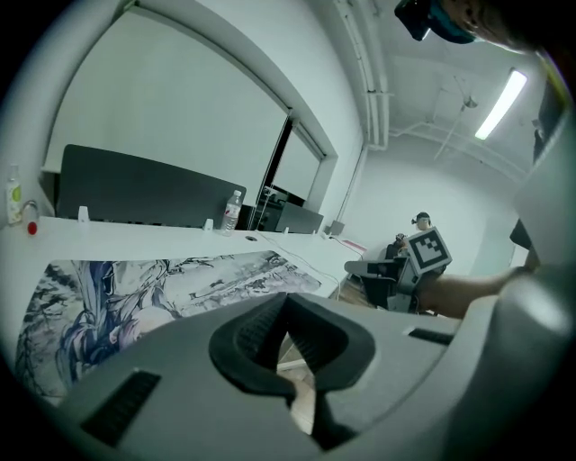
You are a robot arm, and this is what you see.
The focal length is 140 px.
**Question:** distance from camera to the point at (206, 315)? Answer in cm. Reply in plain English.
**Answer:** The estimated depth of the point at (206, 315) from the camera is 6.4 cm.

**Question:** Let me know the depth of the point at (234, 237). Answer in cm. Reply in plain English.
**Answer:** The camera is separated from the point at (234, 237) by 66.5 cm.

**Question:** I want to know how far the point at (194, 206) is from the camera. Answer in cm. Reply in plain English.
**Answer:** The camera is separated from the point at (194, 206) by 52.8 cm.

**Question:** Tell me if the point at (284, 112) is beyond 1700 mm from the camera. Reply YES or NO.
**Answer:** NO

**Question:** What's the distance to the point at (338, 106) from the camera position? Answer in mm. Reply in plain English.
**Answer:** The point at (338, 106) has a depth from the camera of 1176 mm.

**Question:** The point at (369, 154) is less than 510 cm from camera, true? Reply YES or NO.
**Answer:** YES

